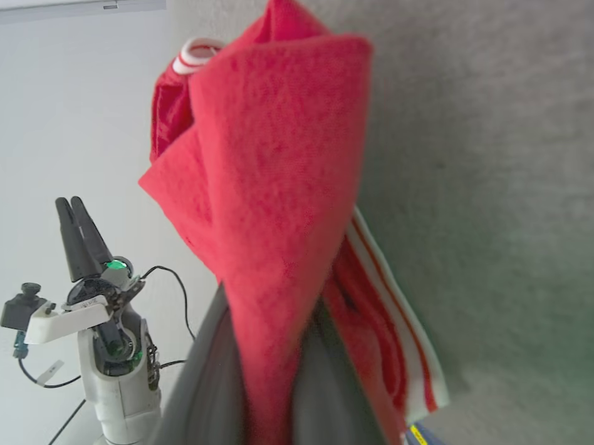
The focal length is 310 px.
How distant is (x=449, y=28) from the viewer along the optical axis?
7.3 cm

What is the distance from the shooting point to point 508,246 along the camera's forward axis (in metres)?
0.081

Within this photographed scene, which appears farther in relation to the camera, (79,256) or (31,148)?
(31,148)

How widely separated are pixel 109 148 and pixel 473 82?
901mm

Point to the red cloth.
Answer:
(270, 203)

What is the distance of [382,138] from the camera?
0.337ft

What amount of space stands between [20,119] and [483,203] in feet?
3.195

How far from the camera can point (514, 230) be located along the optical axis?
0.078m

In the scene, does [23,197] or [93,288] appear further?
[23,197]

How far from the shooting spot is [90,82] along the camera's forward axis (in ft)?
2.408

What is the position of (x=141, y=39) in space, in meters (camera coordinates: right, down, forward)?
(-0.423, -0.505, 0.782)

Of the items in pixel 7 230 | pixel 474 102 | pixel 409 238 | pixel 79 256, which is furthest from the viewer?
pixel 7 230

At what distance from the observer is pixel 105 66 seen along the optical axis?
0.747 m

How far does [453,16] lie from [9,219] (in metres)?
0.966

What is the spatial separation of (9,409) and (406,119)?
41.51 inches

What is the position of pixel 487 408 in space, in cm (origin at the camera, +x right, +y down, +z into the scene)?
(6.4, 6.3, 10.8)

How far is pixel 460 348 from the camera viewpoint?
0.108 meters

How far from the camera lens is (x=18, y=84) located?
0.661m
